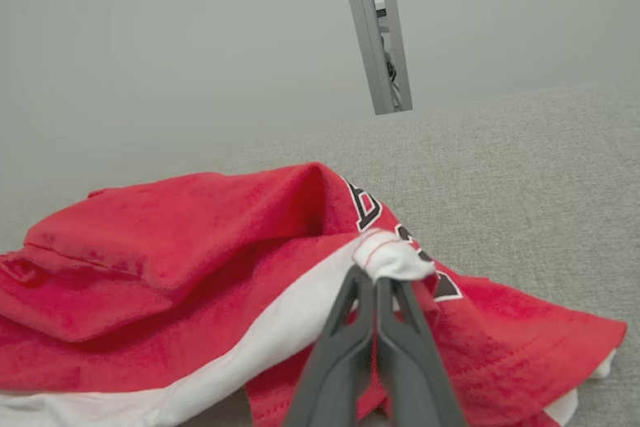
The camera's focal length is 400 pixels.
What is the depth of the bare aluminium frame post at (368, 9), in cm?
58.3
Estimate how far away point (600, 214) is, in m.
0.208
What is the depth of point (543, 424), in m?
0.128
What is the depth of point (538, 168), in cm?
25.3
